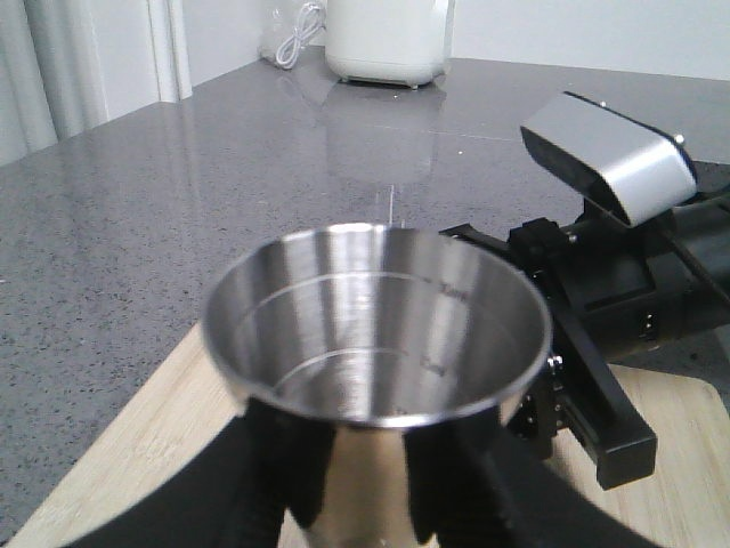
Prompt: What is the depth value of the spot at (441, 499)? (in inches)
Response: 3.1 in

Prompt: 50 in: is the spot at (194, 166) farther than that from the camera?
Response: no

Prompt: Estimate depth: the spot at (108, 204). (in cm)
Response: 49.3 cm

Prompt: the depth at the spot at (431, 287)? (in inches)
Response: 4.3 in

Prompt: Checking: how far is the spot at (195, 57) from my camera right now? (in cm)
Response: 88.2 cm

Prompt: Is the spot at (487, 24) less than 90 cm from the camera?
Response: no

